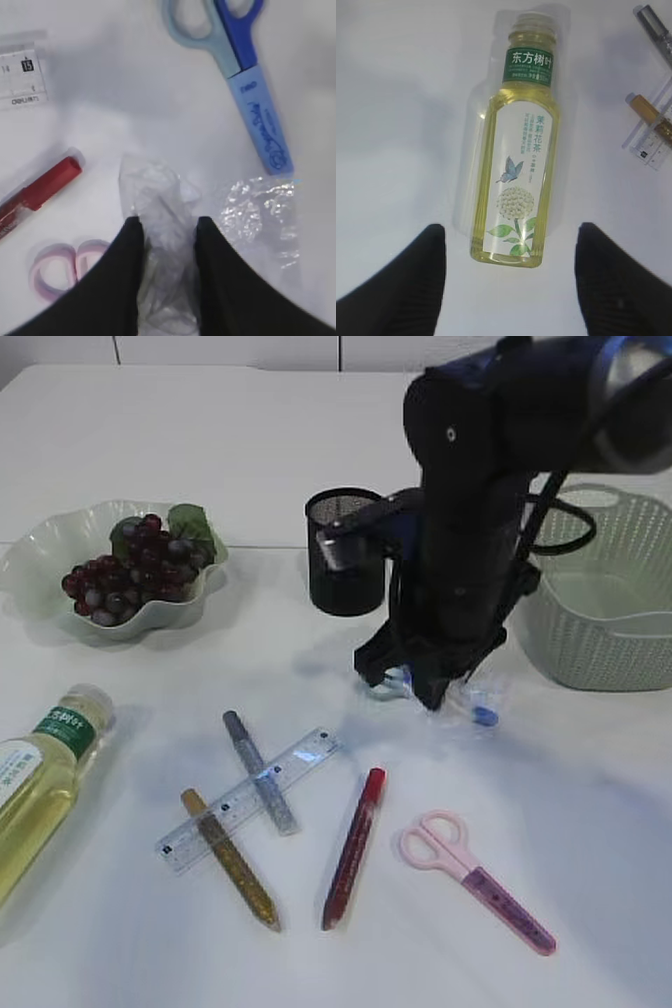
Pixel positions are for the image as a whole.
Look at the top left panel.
**In this image, is the point at (316,32) over 12 centimeters away from the camera? Yes or no?**
yes

**Please tell me the depth of the blue scissors at pixel (242,77) as seen from the camera. A rough figure will do. Use a full sentence.**
The camera's distance to the blue scissors at pixel (242,77) comes out to 18 centimeters.

**From the camera, how far is the point at (111,146)? A rough figure will do. Use a full sentence.**
The picture puts the point at (111,146) at a depth of 19 centimeters.

**What's the camera depth reading for the point at (56,74)? A rough figure will do. Use a full sentence.**
The camera depth at the point at (56,74) is 18 centimeters.

**distance from camera to the point at (82,162)? A rough figure will do. Use a full sentence.**
By my estimate, the point at (82,162) is 19 centimeters from the camera.

**I'd like the distance from the camera to the point at (222,269). A rough figure will do. Use a full sentence.**
From the lens, the point at (222,269) is about 8 centimeters away.

